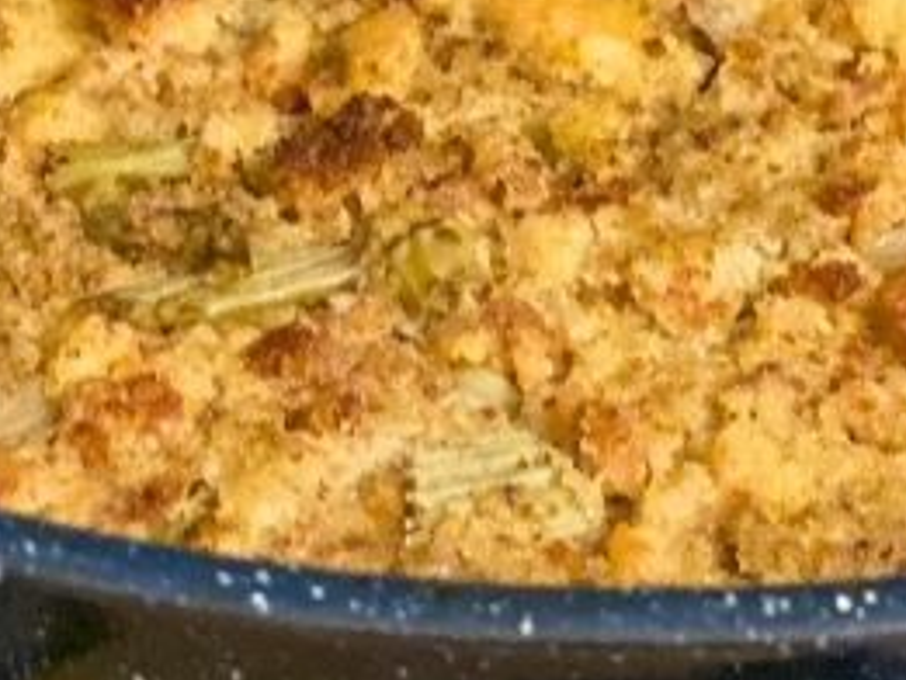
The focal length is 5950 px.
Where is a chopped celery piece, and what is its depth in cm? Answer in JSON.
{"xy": [275, 286], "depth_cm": 61.2}
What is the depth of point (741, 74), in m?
0.641
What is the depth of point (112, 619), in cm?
53.4
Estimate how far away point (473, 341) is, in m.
0.608
